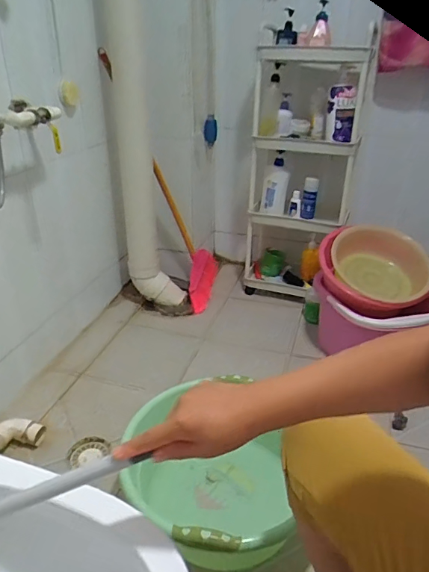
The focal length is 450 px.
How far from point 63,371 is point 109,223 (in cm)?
51.2

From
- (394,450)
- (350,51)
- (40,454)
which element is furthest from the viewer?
(350,51)

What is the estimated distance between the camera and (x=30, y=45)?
111.5 cm

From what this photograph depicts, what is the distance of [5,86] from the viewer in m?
1.041

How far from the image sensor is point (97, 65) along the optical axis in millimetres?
1308

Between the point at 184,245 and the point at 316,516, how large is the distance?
1.239 m

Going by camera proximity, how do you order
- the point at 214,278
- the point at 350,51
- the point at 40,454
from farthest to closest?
1. the point at 214,278
2. the point at 350,51
3. the point at 40,454

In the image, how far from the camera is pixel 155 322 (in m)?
1.495

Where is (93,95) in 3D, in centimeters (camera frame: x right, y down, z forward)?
(-34.3, -53.9, 125.7)

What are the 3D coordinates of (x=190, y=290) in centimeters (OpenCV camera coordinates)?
(-8.5, 1.8, 160.6)

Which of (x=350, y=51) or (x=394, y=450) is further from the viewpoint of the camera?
(x=350, y=51)

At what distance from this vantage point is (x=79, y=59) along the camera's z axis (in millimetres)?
1226

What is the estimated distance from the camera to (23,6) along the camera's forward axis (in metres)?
1.087

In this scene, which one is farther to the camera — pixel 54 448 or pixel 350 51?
pixel 350 51

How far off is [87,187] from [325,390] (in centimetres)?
114.8

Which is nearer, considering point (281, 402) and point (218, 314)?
point (281, 402)

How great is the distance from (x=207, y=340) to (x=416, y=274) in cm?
69.2

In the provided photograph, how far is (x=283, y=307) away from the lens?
1632 mm

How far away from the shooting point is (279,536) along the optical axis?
2.377ft

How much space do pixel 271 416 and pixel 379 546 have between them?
262mm

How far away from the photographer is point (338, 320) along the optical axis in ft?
5.160

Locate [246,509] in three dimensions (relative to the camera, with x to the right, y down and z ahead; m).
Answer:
(0.071, 0.499, 0.993)

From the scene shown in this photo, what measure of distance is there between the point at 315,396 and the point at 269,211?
1191mm
